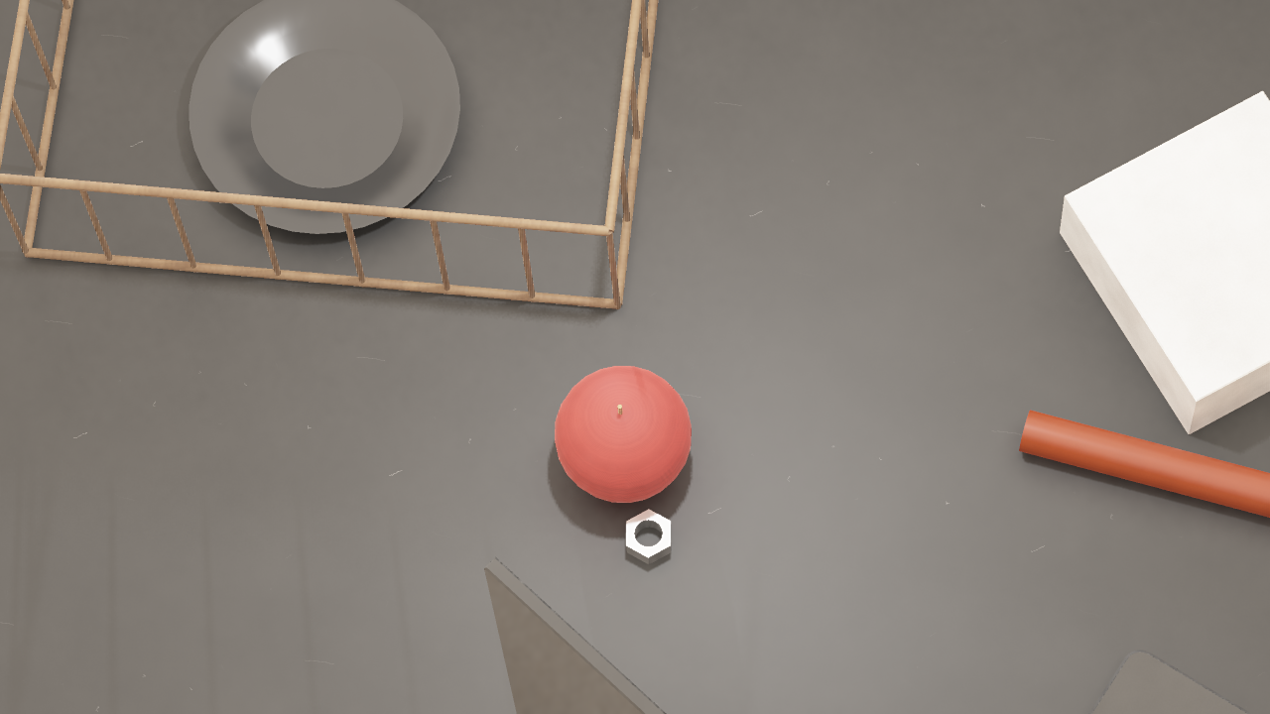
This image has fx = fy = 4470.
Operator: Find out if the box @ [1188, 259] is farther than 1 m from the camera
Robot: Yes
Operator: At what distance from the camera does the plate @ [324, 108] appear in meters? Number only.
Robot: 2.70
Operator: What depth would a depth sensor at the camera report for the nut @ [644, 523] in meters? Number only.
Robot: 2.59
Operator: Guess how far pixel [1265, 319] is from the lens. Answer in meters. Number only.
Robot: 2.57
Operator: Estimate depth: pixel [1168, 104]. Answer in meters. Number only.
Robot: 2.68
